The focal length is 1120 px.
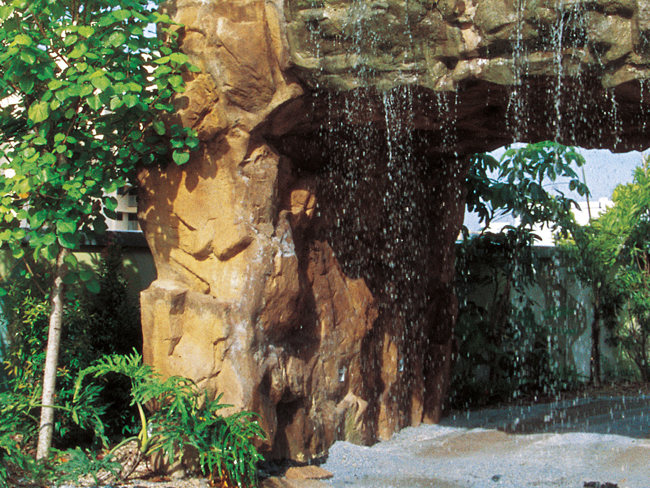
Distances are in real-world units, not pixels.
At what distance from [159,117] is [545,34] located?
2.71 metres

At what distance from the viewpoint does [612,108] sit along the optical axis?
7897mm

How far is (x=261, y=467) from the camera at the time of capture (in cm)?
825

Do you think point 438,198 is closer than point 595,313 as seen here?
Yes

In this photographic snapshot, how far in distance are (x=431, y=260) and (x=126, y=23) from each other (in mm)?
4209

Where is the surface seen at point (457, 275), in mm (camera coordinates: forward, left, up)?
(12870, -1517, -360)

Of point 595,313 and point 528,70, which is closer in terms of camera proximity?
point 528,70

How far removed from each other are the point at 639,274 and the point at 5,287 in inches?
360

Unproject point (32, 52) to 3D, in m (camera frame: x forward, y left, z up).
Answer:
(7.38, 1.94, 1.27)

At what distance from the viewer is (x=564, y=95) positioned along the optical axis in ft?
25.1

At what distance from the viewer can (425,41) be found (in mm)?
7254

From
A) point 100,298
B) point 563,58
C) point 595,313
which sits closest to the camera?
point 563,58

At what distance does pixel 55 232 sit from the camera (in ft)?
25.4

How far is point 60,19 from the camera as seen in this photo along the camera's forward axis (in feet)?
24.8

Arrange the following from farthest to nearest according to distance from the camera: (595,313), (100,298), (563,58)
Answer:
(595,313)
(100,298)
(563,58)

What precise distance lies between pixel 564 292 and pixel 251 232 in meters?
7.08

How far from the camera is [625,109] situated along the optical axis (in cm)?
796

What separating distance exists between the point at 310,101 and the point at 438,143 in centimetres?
162

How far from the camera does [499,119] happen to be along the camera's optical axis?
8.57 m

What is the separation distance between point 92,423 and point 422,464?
8.81ft

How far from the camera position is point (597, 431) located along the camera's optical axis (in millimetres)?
10118

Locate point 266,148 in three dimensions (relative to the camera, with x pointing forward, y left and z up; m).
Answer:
(8.13, 0.43, 0.69)

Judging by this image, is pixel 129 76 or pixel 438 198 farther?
pixel 438 198
